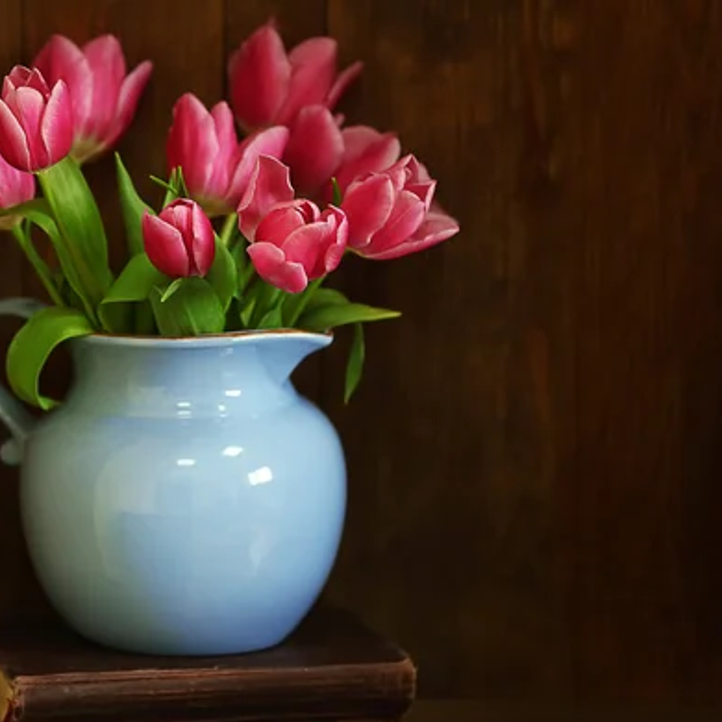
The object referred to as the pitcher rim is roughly 0.13 m long.
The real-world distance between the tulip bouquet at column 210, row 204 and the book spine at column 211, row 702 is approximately 0.25 m.
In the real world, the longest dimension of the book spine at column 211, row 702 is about 0.20 m.
